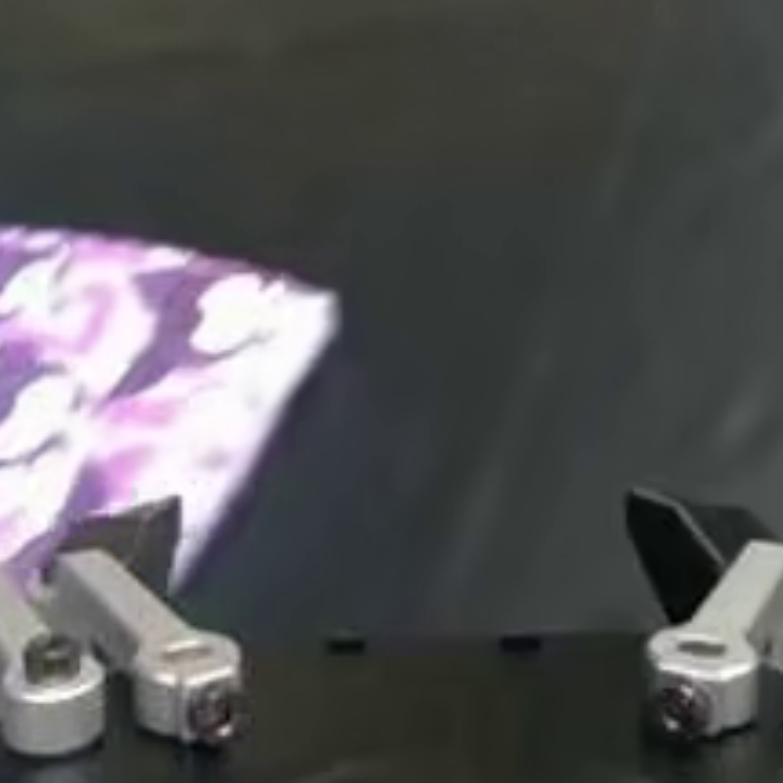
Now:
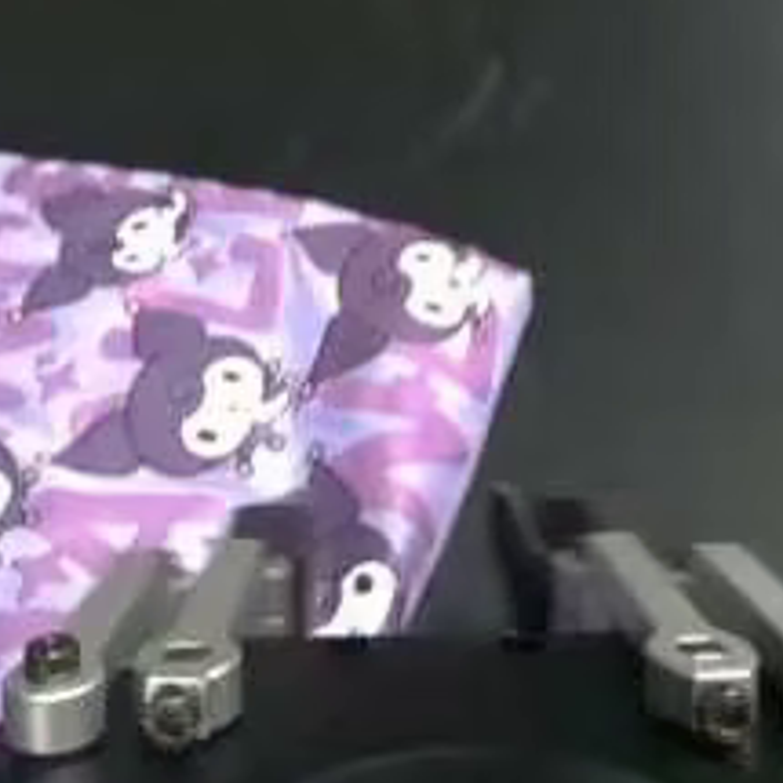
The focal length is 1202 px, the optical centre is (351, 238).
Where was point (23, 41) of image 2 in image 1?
[292, 114]
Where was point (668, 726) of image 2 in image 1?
on the gripper
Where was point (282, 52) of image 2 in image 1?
[564, 80]
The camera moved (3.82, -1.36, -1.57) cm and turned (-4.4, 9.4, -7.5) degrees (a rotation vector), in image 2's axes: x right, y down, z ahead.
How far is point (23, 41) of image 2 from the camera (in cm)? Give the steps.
Match in image 1: (292, 114)
Lens distortion: small
Without the rotation = (292, 114) rotated by (4.4, -9.4, 7.5) degrees = (113, -4)
Disparity in x = 113 − 23 = 90 px
Pixels from centre = 113 − 351 = -238 px
Depth = (focal length × move right − pixels from centre × move ahead) ÷ disparity = (1202 × 3.82 − (-238) × (-1.57)) ÷ 90 = (4591.64 − 373.66) ÷ 90 = 4217.98 ÷ 90 = 46.9 cm
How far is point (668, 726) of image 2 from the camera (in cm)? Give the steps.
Match in image 1: it moves with the camera, so can't triangulate
Estimated depth ≈ 14.7 cm
